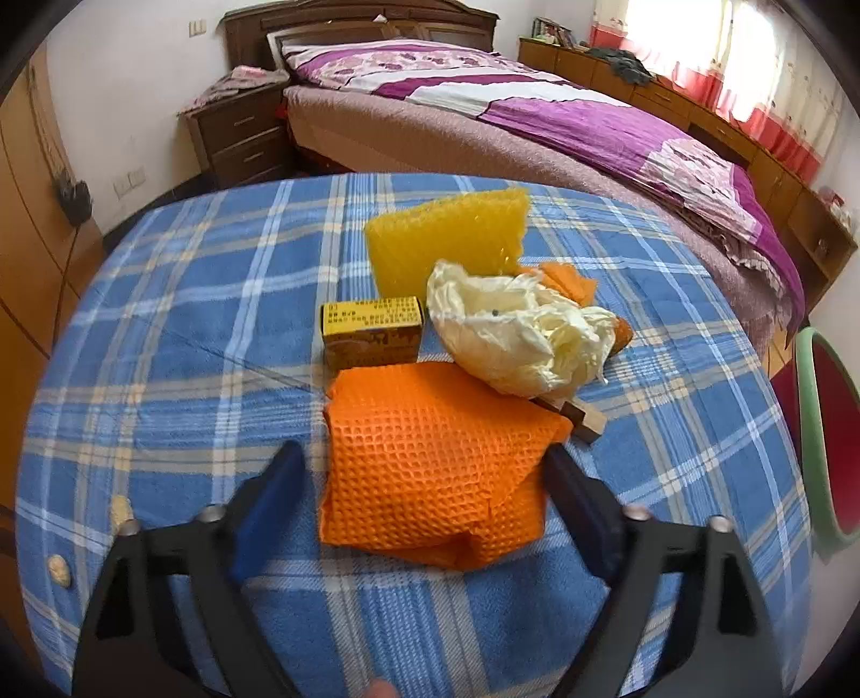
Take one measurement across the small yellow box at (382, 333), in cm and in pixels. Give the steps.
Real span ≈ 4.0 cm
Edge pixels: (322, 339), (422, 330)
Span in pixels = √((422 - 322)² + (339 - 330)²) = 100 px
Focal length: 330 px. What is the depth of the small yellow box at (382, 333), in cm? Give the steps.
Depth = focal length × real span / span in pixels = 330 × 4.0 / 100 = 13.2 cm
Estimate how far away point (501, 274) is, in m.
0.173
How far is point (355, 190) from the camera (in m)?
0.239
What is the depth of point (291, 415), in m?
0.132
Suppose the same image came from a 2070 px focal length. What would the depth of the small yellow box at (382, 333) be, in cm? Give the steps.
Depth = focal length × real span / span in pixels = 2070 × 4.0 / 100 = 82.8 cm
